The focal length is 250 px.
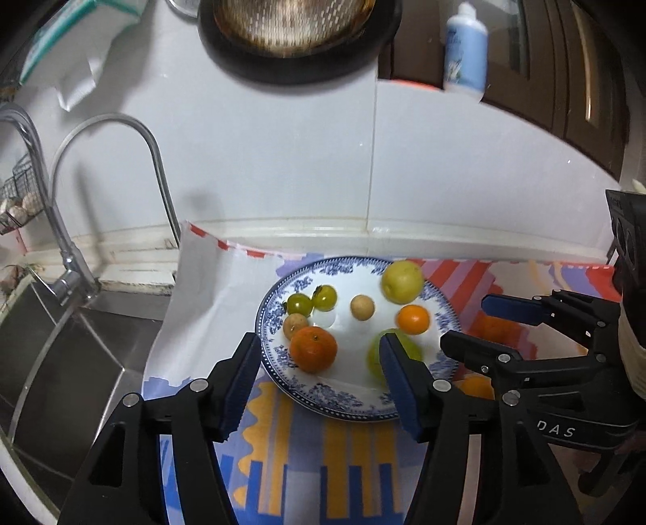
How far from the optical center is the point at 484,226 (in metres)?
0.321

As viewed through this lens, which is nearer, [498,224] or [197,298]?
[197,298]

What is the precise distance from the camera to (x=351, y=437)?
16.5 centimetres

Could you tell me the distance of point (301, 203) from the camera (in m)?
0.316

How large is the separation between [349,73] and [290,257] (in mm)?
250

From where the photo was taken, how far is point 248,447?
0.156 metres

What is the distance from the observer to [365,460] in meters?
0.149

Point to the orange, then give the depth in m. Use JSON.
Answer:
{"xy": [313, 348], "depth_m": 0.198}

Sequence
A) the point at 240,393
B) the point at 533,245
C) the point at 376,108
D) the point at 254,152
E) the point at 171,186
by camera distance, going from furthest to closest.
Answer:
the point at 533,245
the point at 171,186
the point at 254,152
the point at 376,108
the point at 240,393

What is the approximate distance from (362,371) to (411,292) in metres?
0.103

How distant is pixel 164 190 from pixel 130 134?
16.8cm

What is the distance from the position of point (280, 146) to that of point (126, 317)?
0.324 m

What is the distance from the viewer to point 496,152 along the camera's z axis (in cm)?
24.7

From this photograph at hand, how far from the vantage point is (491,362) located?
0.330 feet

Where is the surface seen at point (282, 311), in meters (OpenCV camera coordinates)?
(-0.041, 0.040, 0.265)

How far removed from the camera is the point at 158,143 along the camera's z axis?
25.3 cm

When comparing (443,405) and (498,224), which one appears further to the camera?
(498,224)

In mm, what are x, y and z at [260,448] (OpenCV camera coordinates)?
(-47, 137, 156)
